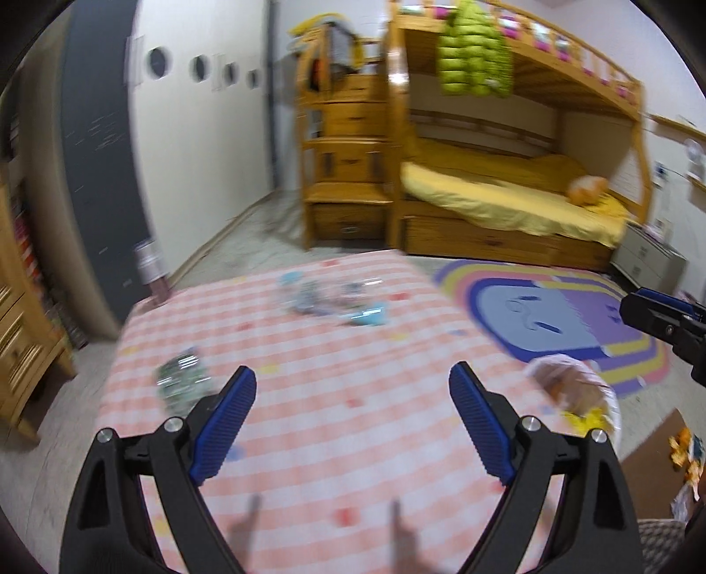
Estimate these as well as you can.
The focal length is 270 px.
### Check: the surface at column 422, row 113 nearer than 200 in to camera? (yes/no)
yes

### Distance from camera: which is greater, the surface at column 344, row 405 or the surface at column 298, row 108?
the surface at column 298, row 108

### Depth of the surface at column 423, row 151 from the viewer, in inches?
74.5 in

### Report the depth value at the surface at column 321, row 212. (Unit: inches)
54.3 in

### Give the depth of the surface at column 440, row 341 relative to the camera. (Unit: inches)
10.8 in

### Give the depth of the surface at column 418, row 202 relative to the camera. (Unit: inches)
47.2 in

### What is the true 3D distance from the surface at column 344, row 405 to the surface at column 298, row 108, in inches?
48.9 in

